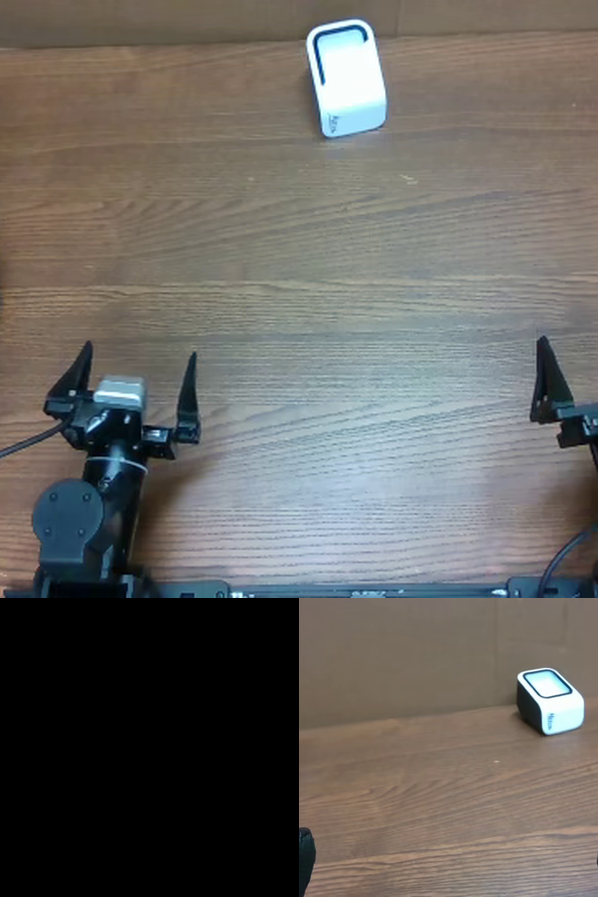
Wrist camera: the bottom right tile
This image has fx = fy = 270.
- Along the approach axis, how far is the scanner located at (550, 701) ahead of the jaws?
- Something like 39.0 cm.
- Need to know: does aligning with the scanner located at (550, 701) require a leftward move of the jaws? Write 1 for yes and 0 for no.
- 0
